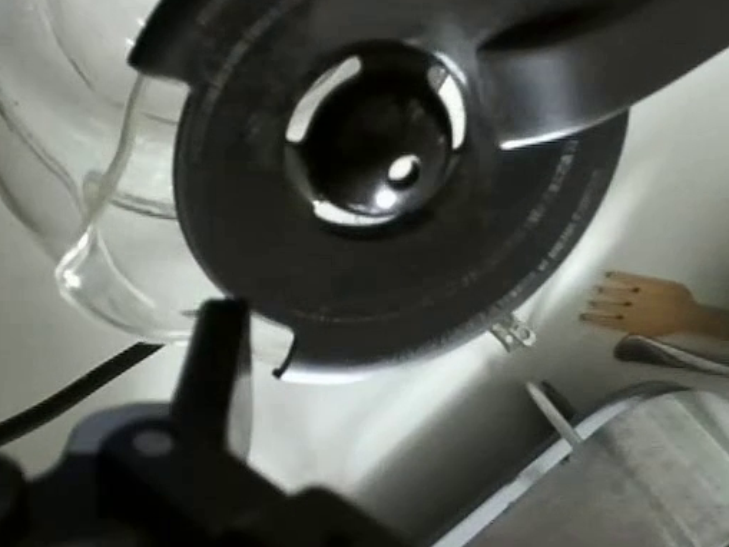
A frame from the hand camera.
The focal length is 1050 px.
1. Depth comparison between the spot at pixel column 688, row 292 and the spot at pixel column 613, row 446: which is farther? Tell me briefly.
The spot at pixel column 688, row 292 is further.
2. I want to know how far the spot at pixel column 396, row 451 is from the camera. (in centimetres) Tell me briefly.
The depth is 43.4 cm.
3. Need to know if the spot at pixel column 701, row 331 is further from the camera than the spot at pixel column 244, row 238. Write 1 for yes and 0 for no.
1
